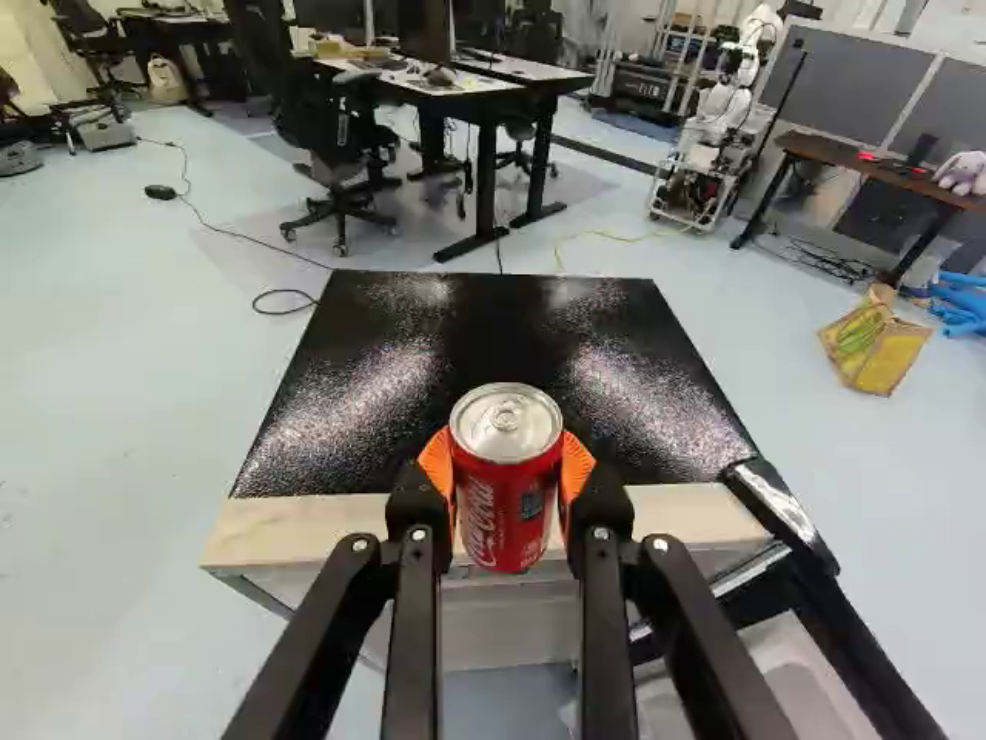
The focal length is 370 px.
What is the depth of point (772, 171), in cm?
259.3
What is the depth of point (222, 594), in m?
0.902
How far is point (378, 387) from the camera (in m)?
0.375
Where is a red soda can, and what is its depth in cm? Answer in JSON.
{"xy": [506, 517], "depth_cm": 18.2}
